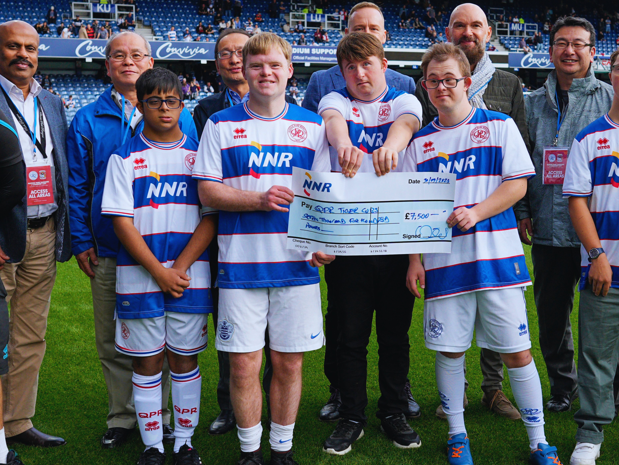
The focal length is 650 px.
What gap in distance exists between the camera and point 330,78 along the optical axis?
12.7ft

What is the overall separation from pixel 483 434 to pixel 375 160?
5.73ft

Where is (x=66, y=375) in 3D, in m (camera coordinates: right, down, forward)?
(-1.74, 1.02, 4.80)

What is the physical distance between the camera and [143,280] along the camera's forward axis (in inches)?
128

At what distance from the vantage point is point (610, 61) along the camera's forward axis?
3239 millimetres

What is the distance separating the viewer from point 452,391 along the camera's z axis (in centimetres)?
329

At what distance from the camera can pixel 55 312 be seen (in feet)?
20.7

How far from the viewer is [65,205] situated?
3.78 m

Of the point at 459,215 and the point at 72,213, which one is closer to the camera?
the point at 459,215

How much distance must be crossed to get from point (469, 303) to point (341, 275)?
2.26ft

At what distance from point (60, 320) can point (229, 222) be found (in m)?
3.56

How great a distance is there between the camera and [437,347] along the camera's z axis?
3220 mm

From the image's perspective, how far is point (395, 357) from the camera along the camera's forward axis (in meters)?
3.60

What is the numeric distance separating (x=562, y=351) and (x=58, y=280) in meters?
5.72

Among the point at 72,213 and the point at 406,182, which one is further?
the point at 72,213

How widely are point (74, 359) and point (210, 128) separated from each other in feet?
9.20

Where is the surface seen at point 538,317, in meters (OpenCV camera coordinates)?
(1.41, 0.52, 3.92)

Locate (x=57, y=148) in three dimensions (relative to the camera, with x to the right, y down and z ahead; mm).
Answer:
(-1433, -481, 3786)

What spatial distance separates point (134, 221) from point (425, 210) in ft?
4.69

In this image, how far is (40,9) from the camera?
28186 millimetres
